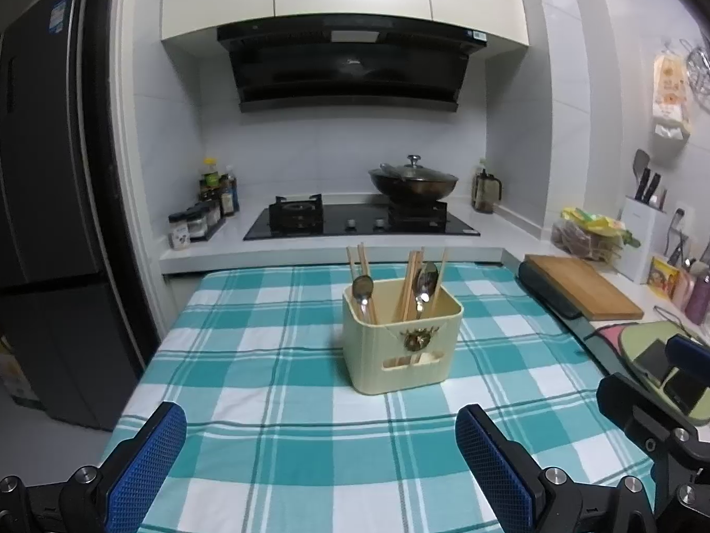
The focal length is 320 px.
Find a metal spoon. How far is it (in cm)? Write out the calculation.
Location: (424, 285)
Edge pixels: (416, 310), (432, 262)
Size in pixels = √((432 - 416)² + (310 - 262)²) = 51 px
True size ≈ 8.3 cm
Depth = focal length · true size / size in pixels = 320 · 8.3 / 51 = 52.1 cm
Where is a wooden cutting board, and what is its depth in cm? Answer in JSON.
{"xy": [581, 278], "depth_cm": 61.4}
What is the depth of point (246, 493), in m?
0.34
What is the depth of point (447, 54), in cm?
83.4
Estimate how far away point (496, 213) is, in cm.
121.1
